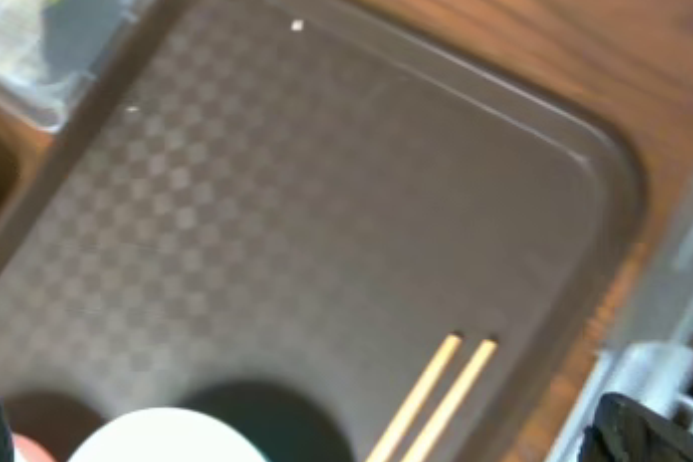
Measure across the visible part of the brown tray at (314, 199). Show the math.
Physical size ≈ 30.3 cm
Opposite edges: (39, 173), (498, 458)
Apparent size = √((498 − 39)² + (458 − 173)²) = 540 px
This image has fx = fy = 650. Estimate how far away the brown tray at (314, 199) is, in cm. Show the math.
Distance = focal length × physical size / apparent size = 650 × 30.3 / 540 = 36.5 cm
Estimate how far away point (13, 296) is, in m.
0.391
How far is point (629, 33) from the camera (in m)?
0.339
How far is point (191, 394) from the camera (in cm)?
34.9
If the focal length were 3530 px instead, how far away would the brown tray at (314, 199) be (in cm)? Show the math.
Distance = focal length × physical size / apparent size = 3530 × 30.3 / 540 = 198.1 cm
